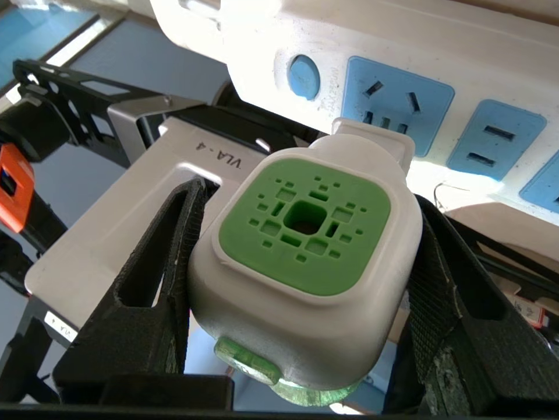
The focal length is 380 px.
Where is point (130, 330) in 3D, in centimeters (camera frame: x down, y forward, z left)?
(2.4, 7.4, 3.0)

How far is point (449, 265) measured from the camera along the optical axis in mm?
96

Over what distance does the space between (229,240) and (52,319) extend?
32.4 centimetres

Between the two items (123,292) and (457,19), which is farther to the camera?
(457,19)

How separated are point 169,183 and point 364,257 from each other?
36.3 centimetres

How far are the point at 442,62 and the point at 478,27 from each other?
13 mm

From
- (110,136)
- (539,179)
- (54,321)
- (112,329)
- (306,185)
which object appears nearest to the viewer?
(112,329)

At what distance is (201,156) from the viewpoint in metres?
0.441

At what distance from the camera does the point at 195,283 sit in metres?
0.090

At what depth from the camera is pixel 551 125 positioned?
0.116m

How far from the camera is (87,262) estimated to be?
14.04 inches

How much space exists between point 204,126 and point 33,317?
10.89 inches

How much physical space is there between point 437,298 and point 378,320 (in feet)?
0.061

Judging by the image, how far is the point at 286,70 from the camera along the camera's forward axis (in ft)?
0.504

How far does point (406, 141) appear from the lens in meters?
0.134

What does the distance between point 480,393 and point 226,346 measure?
54 millimetres

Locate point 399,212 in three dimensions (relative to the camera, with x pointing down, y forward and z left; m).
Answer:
(0.001, 0.092, -0.029)

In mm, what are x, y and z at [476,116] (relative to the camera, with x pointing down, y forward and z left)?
(-31, 126, -65)

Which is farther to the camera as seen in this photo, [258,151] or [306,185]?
[258,151]

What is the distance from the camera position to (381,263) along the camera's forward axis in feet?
0.280

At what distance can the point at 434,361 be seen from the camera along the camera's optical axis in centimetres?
9.0

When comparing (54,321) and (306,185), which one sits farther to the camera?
(54,321)

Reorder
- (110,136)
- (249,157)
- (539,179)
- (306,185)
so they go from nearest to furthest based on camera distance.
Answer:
(306,185) < (539,179) < (249,157) < (110,136)
